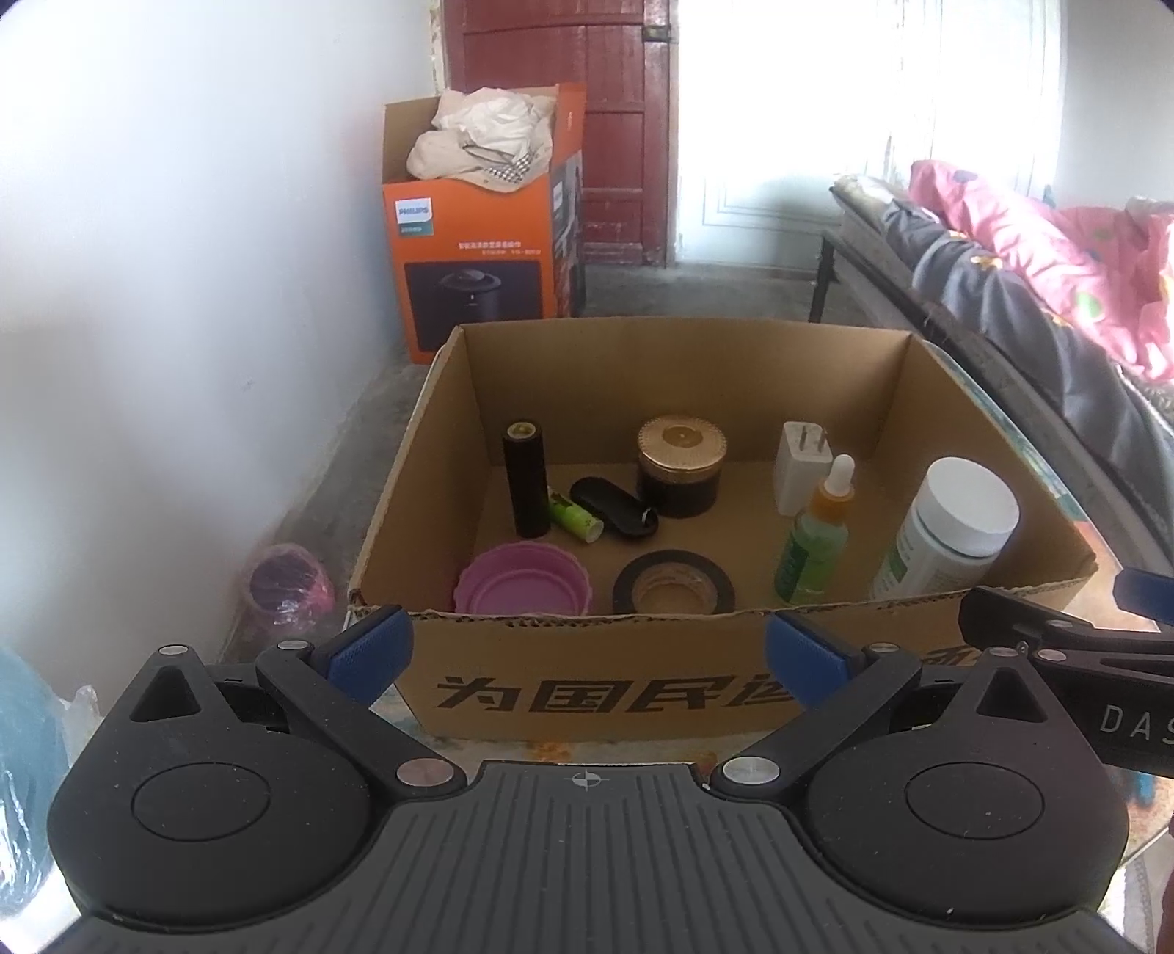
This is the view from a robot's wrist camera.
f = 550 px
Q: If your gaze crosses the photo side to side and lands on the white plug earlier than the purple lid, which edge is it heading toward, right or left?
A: left
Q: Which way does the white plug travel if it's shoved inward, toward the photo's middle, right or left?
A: left
